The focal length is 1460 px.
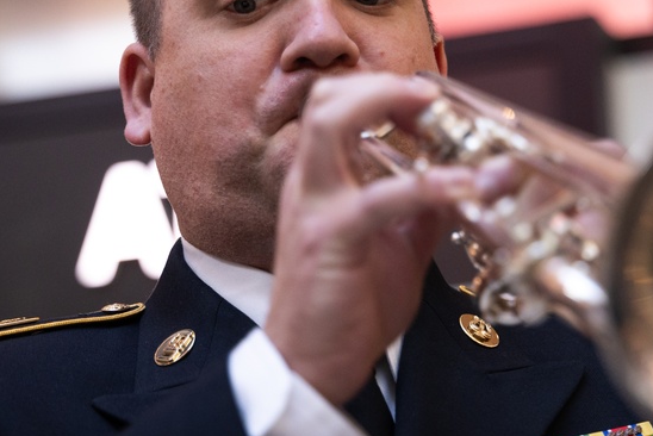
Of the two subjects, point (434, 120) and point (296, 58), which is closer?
point (434, 120)

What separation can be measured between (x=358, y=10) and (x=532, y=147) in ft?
2.02

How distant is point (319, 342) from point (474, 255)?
315 mm

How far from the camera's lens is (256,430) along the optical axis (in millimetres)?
1589

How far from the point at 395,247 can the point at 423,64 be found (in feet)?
1.81

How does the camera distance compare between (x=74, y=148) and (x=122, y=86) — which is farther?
(x=74, y=148)

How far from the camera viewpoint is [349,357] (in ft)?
5.26

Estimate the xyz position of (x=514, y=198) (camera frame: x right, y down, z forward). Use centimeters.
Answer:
(20, -2, 159)

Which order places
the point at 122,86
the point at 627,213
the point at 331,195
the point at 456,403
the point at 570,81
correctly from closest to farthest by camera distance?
the point at 627,213 < the point at 331,195 < the point at 456,403 < the point at 122,86 < the point at 570,81

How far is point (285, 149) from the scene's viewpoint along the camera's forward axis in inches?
79.7

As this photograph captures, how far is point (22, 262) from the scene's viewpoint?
4370mm

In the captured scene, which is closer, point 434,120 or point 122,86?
point 434,120

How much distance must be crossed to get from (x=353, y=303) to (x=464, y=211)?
0.52 ft

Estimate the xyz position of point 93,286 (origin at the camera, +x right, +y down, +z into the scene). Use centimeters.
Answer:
(-66, 19, 420)

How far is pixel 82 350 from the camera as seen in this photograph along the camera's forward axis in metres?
2.07

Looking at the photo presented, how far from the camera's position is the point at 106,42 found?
5.23 m

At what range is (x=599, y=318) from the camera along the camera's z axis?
143 centimetres

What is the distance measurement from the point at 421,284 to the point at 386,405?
0.78 ft

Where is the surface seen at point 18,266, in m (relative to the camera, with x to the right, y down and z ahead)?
(-0.91, 0.14, 4.37)

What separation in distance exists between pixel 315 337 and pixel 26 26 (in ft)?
13.1

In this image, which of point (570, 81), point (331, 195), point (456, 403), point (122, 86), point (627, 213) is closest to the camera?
point (627, 213)

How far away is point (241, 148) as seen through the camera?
206cm

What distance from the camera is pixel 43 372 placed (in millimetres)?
2005
